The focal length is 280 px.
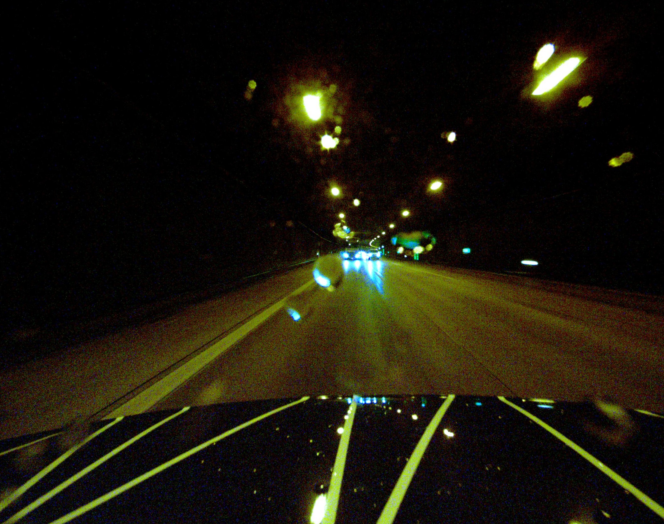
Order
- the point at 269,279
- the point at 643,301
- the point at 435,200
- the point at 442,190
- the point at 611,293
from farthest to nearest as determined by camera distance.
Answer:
1. the point at 435,200
2. the point at 442,190
3. the point at 269,279
4. the point at 611,293
5. the point at 643,301

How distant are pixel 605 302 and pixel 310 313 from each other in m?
8.45

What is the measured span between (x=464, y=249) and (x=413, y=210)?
6313 millimetres

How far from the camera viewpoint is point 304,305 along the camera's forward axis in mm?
8800

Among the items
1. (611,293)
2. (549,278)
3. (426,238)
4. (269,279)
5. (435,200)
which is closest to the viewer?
(611,293)

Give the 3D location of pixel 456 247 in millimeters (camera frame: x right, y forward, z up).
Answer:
(12600, 27311, 1440)

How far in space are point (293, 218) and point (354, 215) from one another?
323 inches

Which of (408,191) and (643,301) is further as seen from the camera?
(408,191)

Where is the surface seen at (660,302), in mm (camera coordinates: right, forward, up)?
(9177, 7115, -1138)

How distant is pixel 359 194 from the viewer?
2085 centimetres

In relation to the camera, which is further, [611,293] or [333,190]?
[333,190]

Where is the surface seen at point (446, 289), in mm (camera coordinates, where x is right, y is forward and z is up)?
(4693, 11124, -1102)

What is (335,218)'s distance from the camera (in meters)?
34.8

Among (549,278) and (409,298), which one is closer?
(409,298)

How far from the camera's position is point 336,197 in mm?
22509

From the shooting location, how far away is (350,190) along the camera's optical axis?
2001 cm

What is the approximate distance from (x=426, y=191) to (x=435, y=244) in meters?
16.9

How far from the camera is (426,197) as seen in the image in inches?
856

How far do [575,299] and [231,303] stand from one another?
10875 millimetres

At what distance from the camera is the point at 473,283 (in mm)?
12766

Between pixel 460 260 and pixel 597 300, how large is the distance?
19130mm

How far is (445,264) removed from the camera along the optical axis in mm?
27992

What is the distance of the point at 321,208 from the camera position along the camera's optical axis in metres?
27.5
